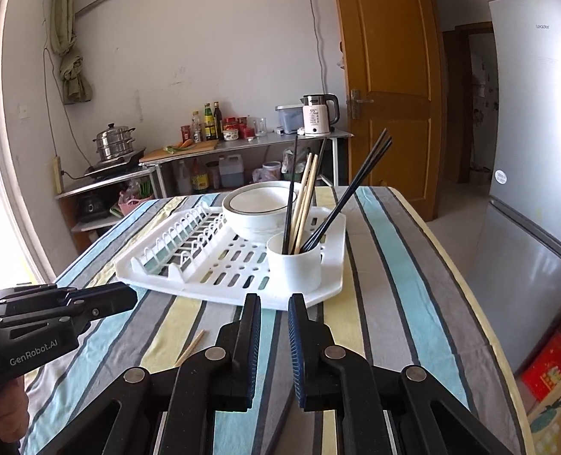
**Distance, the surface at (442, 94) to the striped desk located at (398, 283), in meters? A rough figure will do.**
1.8

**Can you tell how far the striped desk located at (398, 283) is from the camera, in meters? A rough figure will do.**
0.3

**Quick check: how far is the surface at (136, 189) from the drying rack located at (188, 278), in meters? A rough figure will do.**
1.2

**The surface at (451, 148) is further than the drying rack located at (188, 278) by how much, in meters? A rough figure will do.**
2.2

